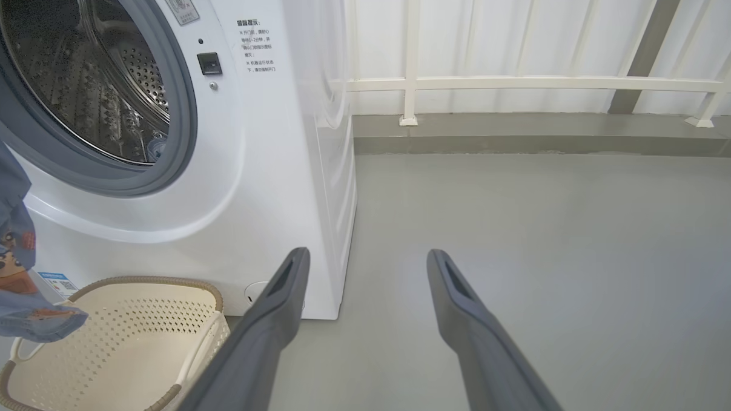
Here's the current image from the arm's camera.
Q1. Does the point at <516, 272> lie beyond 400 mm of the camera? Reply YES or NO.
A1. YES.

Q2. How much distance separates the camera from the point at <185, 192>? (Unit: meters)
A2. 0.396

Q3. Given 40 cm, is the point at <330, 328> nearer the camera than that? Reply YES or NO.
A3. NO.

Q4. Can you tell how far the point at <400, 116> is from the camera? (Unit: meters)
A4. 1.129

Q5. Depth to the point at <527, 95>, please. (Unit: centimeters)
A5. 112.0

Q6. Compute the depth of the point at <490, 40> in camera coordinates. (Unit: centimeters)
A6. 97.9

